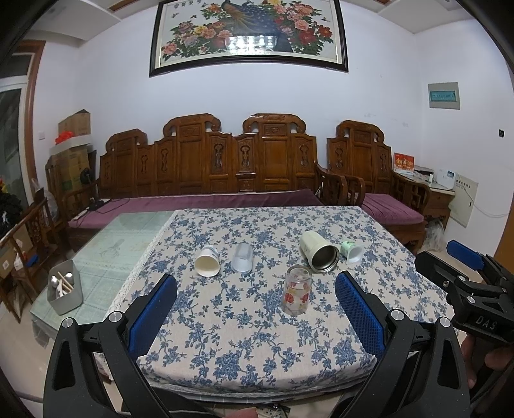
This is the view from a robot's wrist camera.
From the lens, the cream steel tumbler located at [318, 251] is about 0.544 m away.
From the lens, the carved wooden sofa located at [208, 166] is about 1.575 m away.
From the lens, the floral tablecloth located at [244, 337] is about 0.355 m away.
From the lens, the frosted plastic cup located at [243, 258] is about 0.543 m away.
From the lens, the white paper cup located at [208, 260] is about 0.520 m away.
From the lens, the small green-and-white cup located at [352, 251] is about 0.559 m away.
